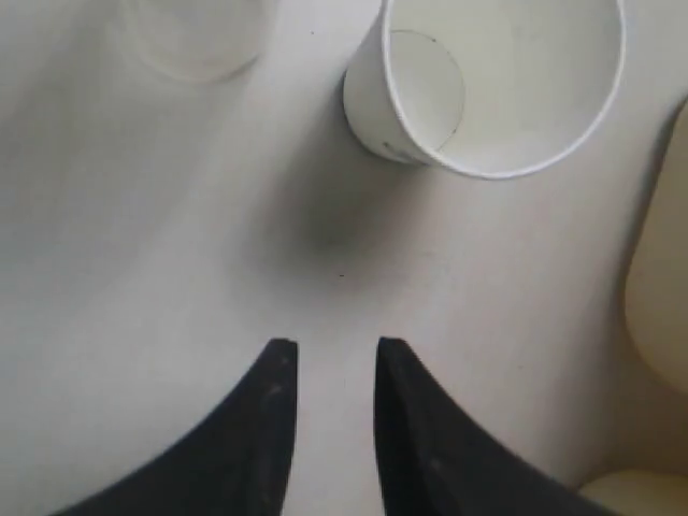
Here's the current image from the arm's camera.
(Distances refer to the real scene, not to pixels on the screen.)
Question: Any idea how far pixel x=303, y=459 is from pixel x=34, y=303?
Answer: 12.2 centimetres

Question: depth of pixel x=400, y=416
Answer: 9.1 centimetres

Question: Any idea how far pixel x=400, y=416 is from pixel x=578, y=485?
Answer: 21.3 centimetres

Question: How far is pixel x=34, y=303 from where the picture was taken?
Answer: 19.9 centimetres

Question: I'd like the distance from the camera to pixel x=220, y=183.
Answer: 21.4 centimetres

